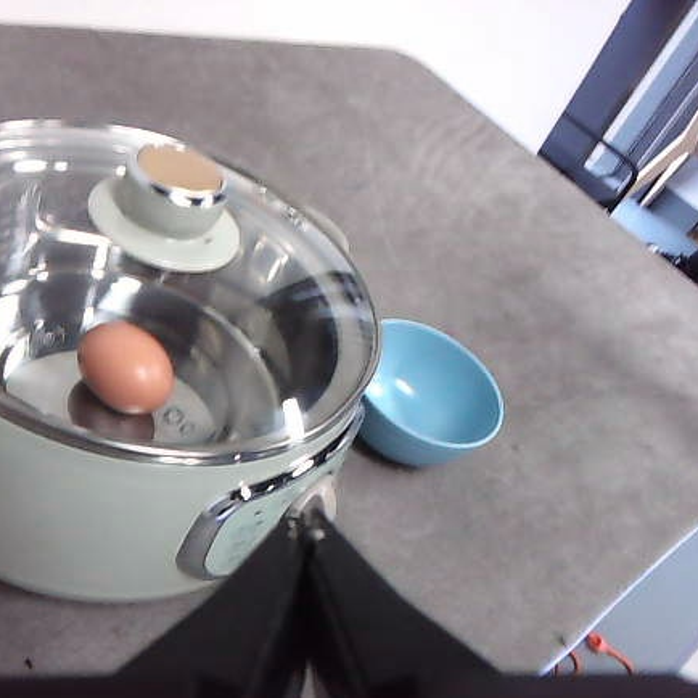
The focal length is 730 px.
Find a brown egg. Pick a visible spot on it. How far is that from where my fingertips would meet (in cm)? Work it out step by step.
Where the fingertips would meet: pixel (304, 534), depth ≈ 13.3 cm
Brown egg: pixel (127, 367), depth ≈ 38.1 cm
Ahead = object depth − fingertip depth = 38.1 − 13.3 = 24.8 cm
Right of the fingertips ≈ -9.2 cm
Down from the fingertips ≈ -3.7 cm
Straight-line distance = √(ahead² + right² + down²) = √(24.8² + (-9.2)² + (-3.7)²) = 26.7 cm
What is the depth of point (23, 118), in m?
0.651
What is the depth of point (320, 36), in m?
1.053
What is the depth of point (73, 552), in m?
0.317
